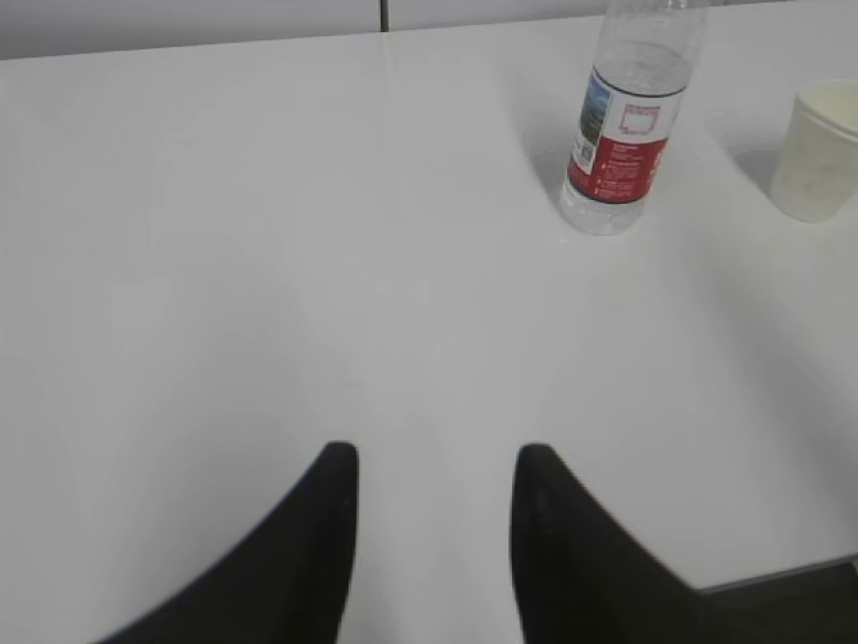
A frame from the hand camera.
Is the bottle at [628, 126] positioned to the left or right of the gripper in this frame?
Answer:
right
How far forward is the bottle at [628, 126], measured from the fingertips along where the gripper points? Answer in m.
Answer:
~0.326 meters
